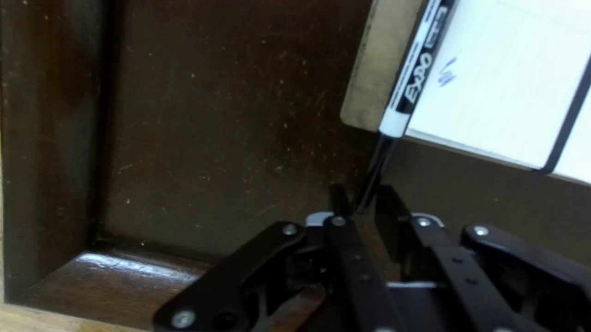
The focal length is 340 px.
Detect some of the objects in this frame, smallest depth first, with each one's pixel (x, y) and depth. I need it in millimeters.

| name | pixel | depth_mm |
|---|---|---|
| white notebook | [505, 76] | 149 |
| dark wooden tray | [144, 143] | 181 |

